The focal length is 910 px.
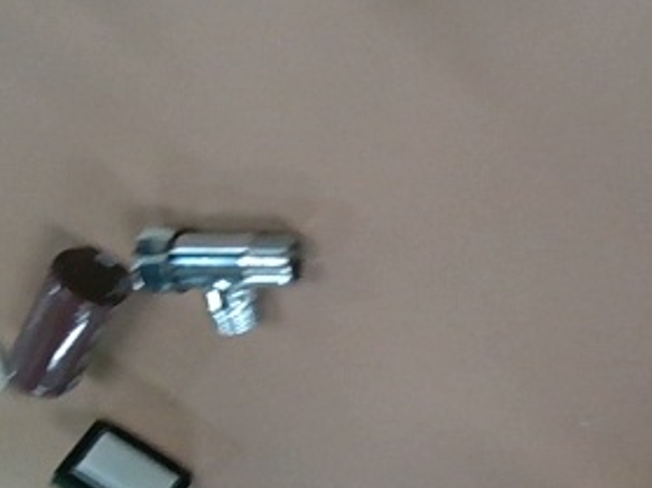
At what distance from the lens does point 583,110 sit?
282 millimetres

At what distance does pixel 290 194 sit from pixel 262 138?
22 millimetres

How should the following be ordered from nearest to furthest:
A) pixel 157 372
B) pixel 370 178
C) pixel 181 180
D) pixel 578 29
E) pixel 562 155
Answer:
pixel 578 29, pixel 562 155, pixel 370 178, pixel 181 180, pixel 157 372

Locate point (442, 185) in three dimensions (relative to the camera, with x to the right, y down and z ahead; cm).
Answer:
(4.1, -2.0, 31.2)

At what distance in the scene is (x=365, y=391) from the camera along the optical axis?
0.37 metres

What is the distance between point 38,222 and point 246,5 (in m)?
0.13

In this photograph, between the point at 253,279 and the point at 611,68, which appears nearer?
the point at 611,68

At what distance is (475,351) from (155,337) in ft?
0.44

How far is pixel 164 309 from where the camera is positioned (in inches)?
14.94

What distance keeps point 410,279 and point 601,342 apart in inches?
2.92

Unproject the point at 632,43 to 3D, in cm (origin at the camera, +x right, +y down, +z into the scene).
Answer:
(9.3, -6.1, 26.7)

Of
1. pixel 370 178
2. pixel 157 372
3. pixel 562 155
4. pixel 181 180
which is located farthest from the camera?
pixel 157 372

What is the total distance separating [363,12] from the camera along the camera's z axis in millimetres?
293

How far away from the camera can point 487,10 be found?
0.28 m

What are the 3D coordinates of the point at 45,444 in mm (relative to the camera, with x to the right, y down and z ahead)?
(-127, 94, 443)

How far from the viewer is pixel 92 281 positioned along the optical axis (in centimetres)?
36.3

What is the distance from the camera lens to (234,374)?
0.38 m

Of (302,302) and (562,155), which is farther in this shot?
(302,302)

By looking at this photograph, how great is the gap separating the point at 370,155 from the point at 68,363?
6.02 inches

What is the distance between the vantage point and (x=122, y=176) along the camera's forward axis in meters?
0.35

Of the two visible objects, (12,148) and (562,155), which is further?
(12,148)

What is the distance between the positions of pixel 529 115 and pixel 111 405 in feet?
0.76

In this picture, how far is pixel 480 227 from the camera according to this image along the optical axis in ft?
1.03
